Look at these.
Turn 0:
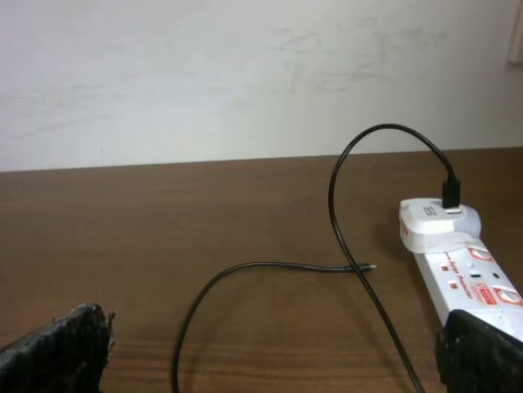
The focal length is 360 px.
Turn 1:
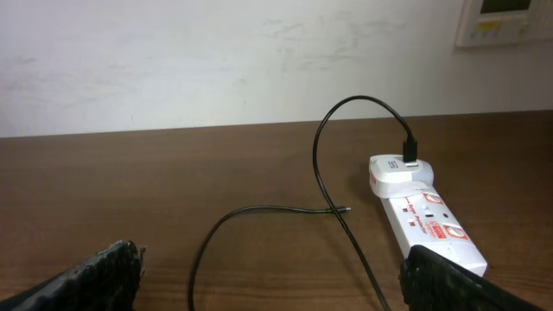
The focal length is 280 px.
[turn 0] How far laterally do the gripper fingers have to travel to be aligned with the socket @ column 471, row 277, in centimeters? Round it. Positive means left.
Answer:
-17
